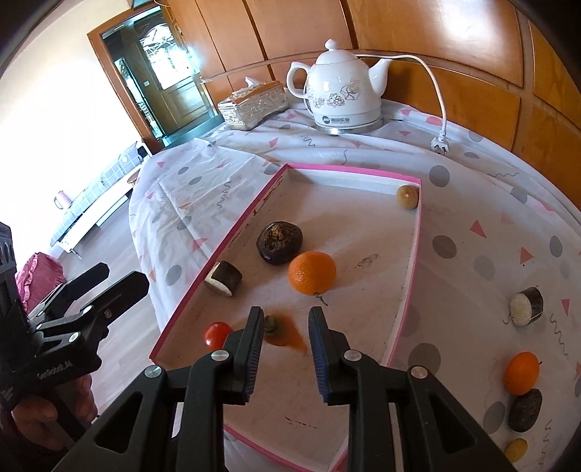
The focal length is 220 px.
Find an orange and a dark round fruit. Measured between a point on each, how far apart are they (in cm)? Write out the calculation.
Orange: at (311, 271), depth ≈ 17.5 cm
Dark round fruit: at (279, 241), depth ≈ 21.7 cm
Offset in the image plane ≈ 3.7 cm
Depth offset = 21.7 - 17.5 = 4.2 cm
Straight-line distance = √(offset in the image plane² + depth offset²) = √(3.7² + 4.2²) = 5.6 cm
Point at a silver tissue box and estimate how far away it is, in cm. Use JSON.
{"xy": [247, 107], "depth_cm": 48.5}
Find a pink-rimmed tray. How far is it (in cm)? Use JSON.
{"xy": [348, 212], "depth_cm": 24.9}
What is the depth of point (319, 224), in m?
0.25
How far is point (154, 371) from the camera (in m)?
0.06
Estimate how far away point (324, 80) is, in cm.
31.0
